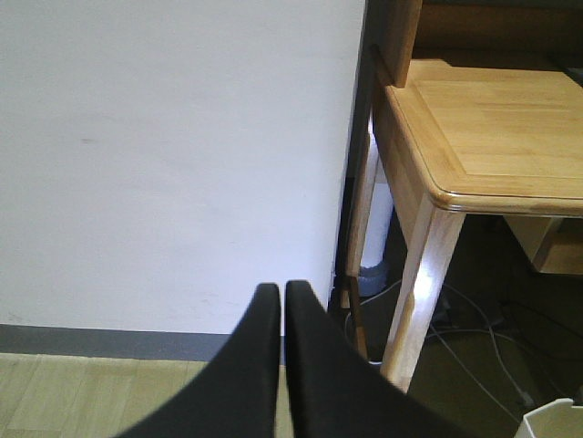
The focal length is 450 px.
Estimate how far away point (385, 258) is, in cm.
139.8
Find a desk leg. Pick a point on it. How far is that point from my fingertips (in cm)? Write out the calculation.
Where the fingertips would meet: pixel (282, 312), depth ≈ 12.0 cm
Desk leg: pixel (435, 232), depth ≈ 53.6 cm
Forward = object depth - fingertip depth = 53.6 - 12.0 = 41.6 cm
Right of the fingertips ≈ 18.2 cm
Down from the fingertips ≈ 0.9 cm
Straight-line distance = sqrt(forward^2 + right^2 + down^2) = sqrt(41.6^2 + 18.2^2 + 0.9^2) = 45.4 cm
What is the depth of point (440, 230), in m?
0.533
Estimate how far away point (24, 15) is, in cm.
67.1
